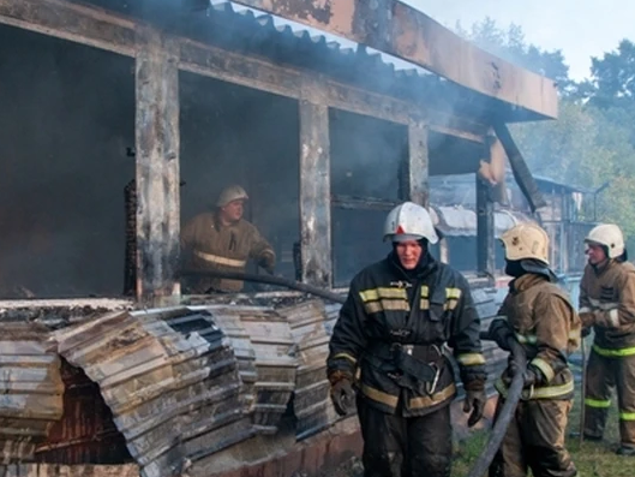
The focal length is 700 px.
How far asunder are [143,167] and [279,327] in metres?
1.60

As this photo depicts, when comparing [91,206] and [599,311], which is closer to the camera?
[599,311]

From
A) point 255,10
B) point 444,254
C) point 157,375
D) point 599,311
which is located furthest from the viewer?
point 444,254

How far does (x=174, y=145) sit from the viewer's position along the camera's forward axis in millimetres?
5459

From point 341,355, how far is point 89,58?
3.53 meters

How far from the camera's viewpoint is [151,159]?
5311mm

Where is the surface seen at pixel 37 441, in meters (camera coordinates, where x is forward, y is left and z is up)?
(3.89, 1.59, -1.15)

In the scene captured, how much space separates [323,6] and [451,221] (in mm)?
14837

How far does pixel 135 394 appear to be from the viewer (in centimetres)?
392

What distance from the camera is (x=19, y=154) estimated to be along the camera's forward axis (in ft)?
27.4

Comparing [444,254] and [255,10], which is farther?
[444,254]

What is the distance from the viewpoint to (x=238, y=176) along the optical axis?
10211mm

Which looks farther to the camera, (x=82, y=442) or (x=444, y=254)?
(x=444, y=254)

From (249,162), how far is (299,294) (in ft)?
12.5

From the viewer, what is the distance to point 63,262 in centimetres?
893

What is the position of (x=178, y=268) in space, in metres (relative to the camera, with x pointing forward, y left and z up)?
(5.52, 1.11, -0.24)

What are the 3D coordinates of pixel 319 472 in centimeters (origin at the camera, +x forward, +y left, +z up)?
(617, -1, -205)

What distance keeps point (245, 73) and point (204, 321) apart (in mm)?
2533

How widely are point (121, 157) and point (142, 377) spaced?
5486 mm

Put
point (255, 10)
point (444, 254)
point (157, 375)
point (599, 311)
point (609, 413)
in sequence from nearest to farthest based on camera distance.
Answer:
point (157, 375)
point (255, 10)
point (599, 311)
point (609, 413)
point (444, 254)

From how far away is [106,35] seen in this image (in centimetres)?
509

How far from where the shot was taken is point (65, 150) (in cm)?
865

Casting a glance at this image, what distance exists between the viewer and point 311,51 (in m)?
6.42
